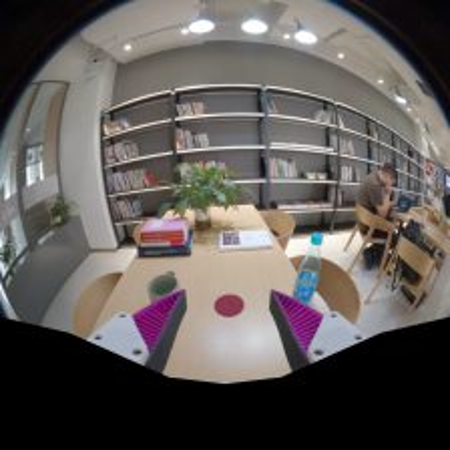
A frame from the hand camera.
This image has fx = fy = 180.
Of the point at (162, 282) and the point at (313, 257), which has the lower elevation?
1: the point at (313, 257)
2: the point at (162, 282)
2: the point at (162, 282)
